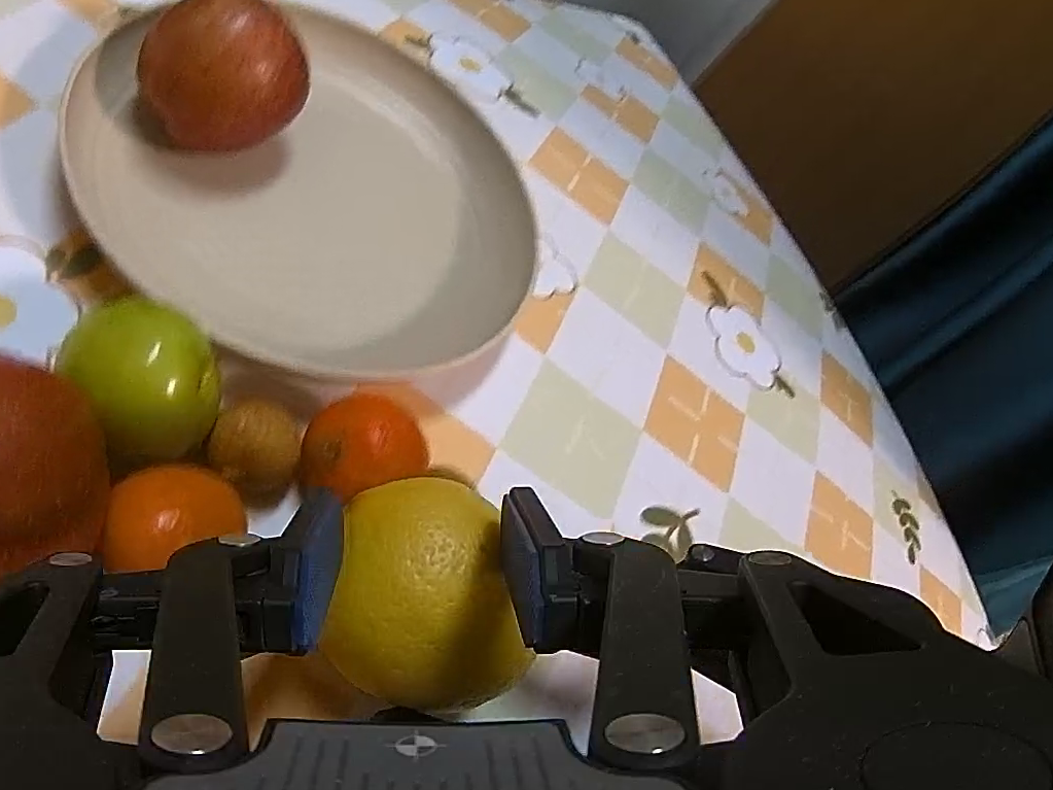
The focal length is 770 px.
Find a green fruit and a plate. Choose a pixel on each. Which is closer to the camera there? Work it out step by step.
Green fruit: pixel (141, 392), depth ≈ 18.7 cm
Plate: pixel (331, 207), depth ≈ 30.4 cm
Compare the depths: 18.7 < 30.4
Answer: green fruit
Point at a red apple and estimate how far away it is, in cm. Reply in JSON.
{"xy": [223, 73], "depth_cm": 25.1}
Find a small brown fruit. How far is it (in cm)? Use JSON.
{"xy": [254, 449], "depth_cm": 21.3}
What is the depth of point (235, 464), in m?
0.21
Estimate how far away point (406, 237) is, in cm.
31.6
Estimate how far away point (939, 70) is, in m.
0.67
